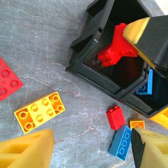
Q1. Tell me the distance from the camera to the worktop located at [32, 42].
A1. Roughly 0.212 metres

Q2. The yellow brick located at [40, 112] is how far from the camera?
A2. Roughly 0.190 metres

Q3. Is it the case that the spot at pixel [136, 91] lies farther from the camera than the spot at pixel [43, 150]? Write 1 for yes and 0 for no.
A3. 1

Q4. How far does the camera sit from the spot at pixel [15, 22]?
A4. Roughly 0.201 metres

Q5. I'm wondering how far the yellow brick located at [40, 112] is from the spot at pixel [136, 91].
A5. Roughly 0.251 metres

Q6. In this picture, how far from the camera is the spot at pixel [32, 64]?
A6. Roughly 0.209 metres

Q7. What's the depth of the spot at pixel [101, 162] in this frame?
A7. Roughly 0.268 metres

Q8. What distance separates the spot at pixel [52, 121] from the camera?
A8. Roughly 0.219 metres

